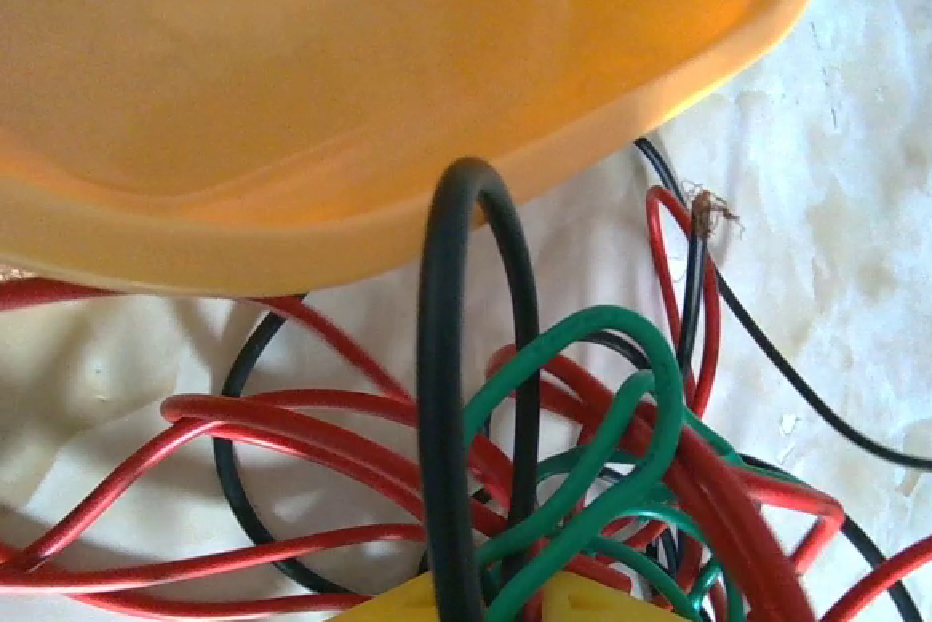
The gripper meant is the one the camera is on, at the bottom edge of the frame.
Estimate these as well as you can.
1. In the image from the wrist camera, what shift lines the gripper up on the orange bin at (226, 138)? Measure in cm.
5.0 left; 6.1 up
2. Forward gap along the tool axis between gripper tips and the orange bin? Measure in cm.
5.0
